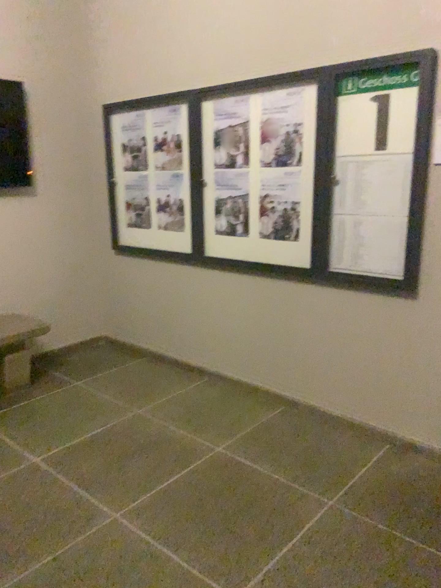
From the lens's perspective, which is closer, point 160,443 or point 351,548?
point 351,548

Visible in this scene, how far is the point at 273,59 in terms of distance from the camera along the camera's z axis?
2.81m

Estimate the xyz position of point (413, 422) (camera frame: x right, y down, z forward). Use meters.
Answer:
(1.04, 0.72, 2.60)

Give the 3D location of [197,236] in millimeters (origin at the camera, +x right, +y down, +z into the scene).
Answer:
(-157, -363, 3471)

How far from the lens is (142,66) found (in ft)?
11.6

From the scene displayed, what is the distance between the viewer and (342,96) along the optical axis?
8.34ft

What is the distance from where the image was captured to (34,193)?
370cm

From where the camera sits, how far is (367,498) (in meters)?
2.21

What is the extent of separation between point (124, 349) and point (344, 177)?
92.9 inches

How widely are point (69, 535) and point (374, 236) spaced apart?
201cm

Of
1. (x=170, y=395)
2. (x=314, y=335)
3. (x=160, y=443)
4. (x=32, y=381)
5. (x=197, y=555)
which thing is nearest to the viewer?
(x=197, y=555)

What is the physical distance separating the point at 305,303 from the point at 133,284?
1660 millimetres

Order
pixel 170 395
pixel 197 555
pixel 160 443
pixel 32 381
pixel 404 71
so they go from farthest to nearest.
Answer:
pixel 32 381 > pixel 170 395 > pixel 160 443 > pixel 404 71 > pixel 197 555

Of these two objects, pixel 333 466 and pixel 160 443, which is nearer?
pixel 333 466

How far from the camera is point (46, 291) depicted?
390 cm

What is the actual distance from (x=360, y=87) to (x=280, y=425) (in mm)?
1892

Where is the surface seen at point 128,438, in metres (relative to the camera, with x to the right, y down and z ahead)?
(-0.51, 0.84, 2.71)

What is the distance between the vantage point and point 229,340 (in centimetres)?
343

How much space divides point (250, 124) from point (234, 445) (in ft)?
6.22

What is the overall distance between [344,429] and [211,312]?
123 cm

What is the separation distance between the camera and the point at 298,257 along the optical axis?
294 cm

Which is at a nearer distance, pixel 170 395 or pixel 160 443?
pixel 160 443

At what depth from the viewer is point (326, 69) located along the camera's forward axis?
2557 mm
